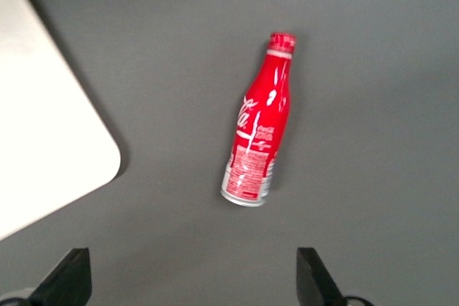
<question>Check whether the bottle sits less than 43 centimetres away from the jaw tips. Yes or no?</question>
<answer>yes</answer>
